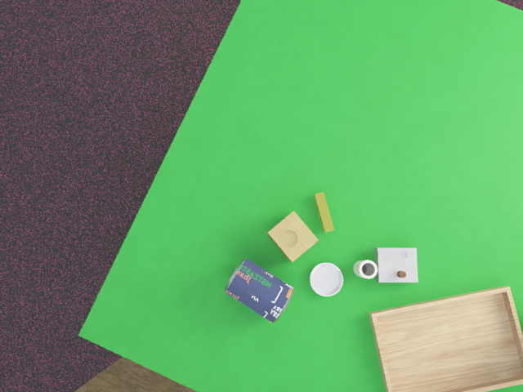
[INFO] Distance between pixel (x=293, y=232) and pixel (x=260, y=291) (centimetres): 12.4
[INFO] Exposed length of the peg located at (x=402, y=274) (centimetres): 1.6
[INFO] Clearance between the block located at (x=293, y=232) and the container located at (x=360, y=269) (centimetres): 8.6
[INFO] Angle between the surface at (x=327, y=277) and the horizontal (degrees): 0
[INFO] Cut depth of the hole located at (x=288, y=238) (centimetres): 0.5
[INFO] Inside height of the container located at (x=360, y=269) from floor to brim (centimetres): 5.4
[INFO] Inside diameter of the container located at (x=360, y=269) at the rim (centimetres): 2.4
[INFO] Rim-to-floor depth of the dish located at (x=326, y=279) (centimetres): 0.8
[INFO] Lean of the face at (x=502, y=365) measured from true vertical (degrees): 90
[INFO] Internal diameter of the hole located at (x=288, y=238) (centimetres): 3.2
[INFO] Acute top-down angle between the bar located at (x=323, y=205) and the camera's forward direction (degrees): 15
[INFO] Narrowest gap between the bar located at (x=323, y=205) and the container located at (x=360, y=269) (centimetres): 7.5
